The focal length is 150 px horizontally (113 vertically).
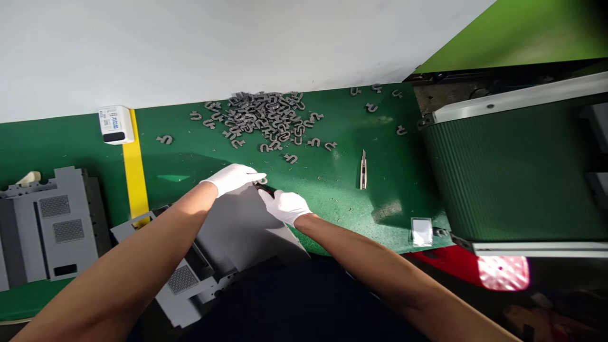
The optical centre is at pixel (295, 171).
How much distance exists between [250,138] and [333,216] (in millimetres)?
407

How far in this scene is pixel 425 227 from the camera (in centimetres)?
48.5

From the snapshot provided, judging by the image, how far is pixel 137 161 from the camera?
459 mm

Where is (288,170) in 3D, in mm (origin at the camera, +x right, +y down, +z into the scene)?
(-21, -4, 469)

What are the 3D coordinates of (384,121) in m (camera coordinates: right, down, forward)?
(0.299, -0.226, 0.507)

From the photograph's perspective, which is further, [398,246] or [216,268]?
[398,246]

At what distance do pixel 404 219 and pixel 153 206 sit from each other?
785mm

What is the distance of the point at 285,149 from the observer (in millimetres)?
478

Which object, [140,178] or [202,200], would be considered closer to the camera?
[202,200]

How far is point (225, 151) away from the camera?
0.47 m

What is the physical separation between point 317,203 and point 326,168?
14.9 centimetres

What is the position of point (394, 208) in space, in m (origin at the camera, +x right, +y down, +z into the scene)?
(0.322, 0.155, 0.486)

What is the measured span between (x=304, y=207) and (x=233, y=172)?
20.7 cm

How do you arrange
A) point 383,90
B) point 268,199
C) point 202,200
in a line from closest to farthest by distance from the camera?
point 202,200
point 268,199
point 383,90

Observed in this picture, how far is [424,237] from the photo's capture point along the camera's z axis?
0.48m

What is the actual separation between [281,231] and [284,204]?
113mm

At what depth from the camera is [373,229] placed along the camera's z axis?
46.5 centimetres

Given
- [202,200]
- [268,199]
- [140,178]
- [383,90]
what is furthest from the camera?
[383,90]

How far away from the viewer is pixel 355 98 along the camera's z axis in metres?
0.51

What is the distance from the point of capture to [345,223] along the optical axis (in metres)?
0.45

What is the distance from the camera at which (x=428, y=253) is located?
1280 millimetres

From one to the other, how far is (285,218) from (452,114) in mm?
521

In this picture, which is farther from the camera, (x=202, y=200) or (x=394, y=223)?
(x=394, y=223)
